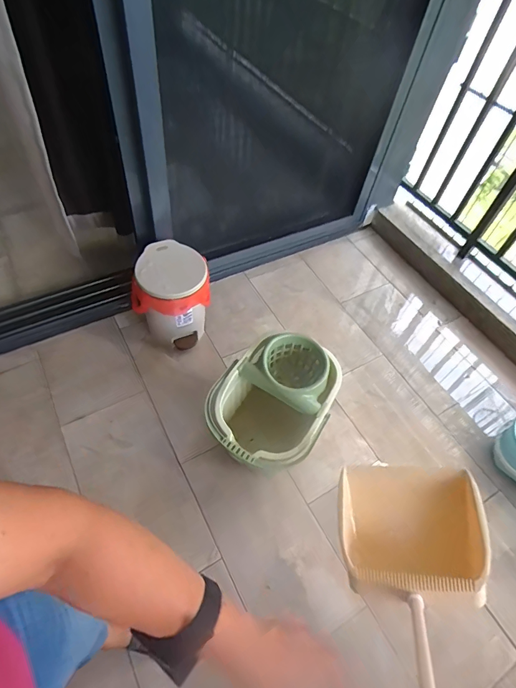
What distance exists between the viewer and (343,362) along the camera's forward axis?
5.448 ft

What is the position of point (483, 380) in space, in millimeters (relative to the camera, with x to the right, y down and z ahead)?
(1224, 198, 2145)

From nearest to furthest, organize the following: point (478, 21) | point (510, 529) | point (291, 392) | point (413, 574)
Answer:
point (413, 574)
point (291, 392)
point (510, 529)
point (478, 21)

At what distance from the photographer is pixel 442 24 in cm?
141.9

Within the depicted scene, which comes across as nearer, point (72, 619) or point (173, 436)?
point (72, 619)

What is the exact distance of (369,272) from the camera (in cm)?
267.7

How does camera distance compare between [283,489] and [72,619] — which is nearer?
[72,619]

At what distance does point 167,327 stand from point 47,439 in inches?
22.83

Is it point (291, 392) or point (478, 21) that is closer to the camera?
point (291, 392)

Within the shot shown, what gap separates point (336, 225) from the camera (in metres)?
2.087

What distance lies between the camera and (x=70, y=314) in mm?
1742

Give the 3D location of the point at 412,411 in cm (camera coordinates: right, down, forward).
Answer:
(62.3, 27.1, 159.6)

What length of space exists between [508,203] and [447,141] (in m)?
0.409

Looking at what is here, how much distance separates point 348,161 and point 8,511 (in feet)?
7.033

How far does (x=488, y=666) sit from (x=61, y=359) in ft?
5.799

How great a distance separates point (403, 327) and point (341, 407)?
116.5cm

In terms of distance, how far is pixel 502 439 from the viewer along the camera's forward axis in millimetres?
1422

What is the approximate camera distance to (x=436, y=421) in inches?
62.04

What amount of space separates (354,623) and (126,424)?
3.167ft

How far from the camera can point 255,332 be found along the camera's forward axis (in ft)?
5.589

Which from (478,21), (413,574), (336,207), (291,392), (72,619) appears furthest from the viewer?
(336,207)

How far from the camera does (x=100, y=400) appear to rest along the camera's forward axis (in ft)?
4.894

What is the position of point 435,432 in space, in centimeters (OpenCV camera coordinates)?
(69.1, 34.3, 153.8)
